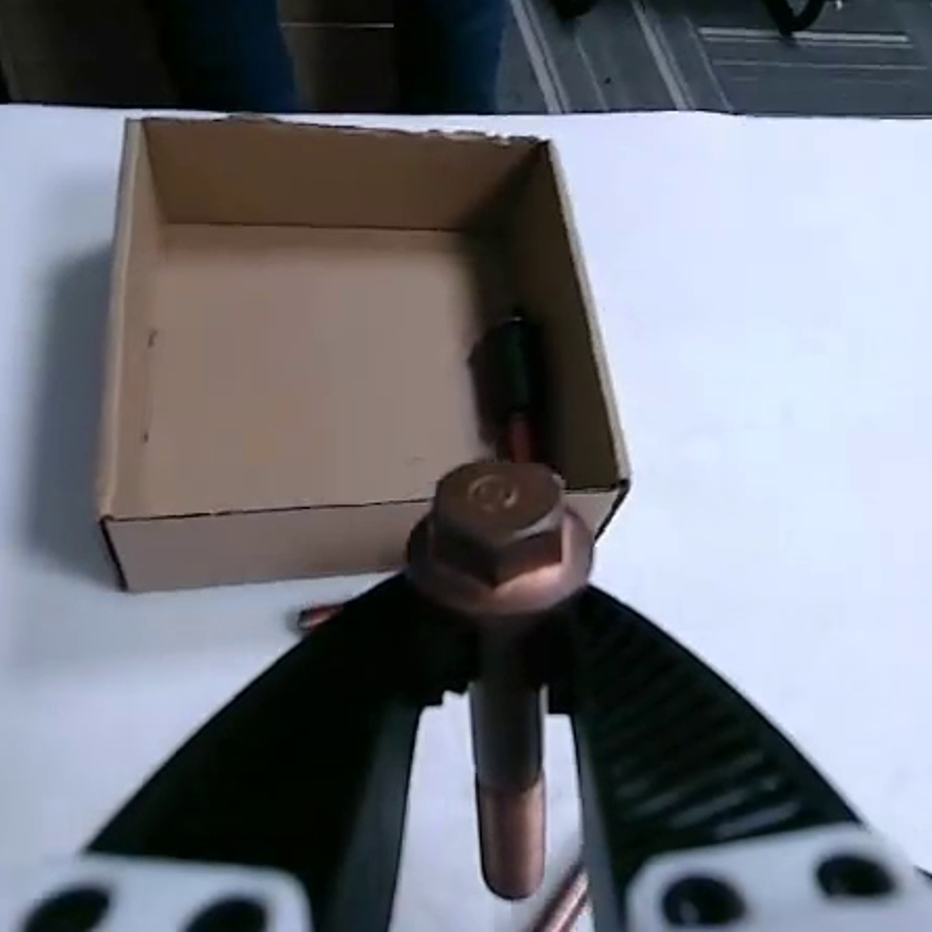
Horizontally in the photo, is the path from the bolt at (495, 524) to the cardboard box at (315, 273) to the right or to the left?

Left.

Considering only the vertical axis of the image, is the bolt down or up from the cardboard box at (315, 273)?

Down.

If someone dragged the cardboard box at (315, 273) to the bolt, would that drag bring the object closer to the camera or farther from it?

Closer.

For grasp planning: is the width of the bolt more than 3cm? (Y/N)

N.

